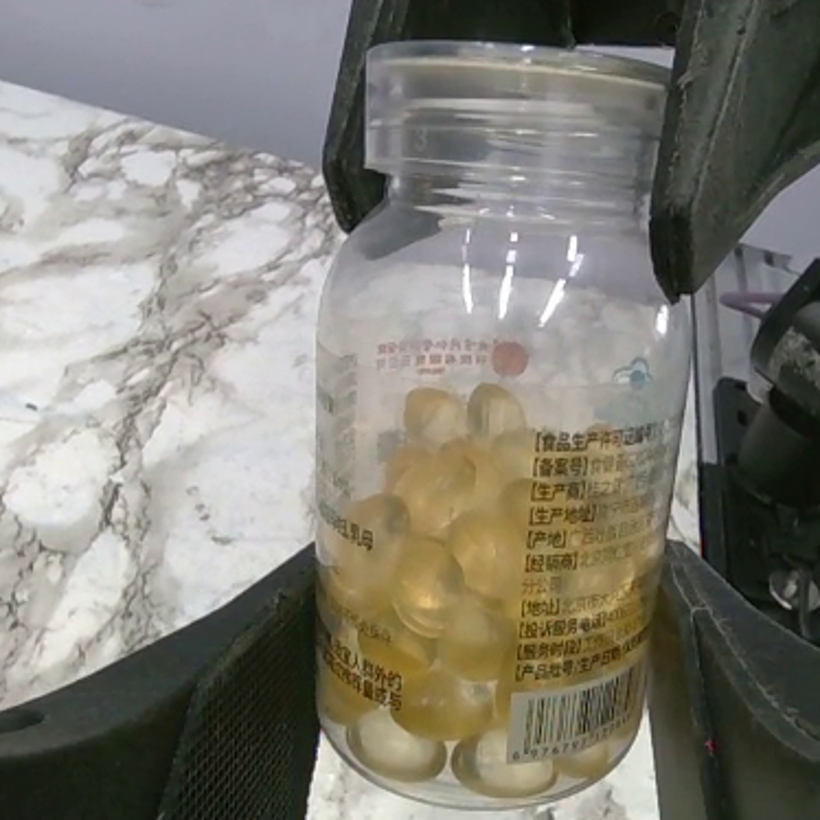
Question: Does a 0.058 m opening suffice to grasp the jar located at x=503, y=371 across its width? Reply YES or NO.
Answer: YES

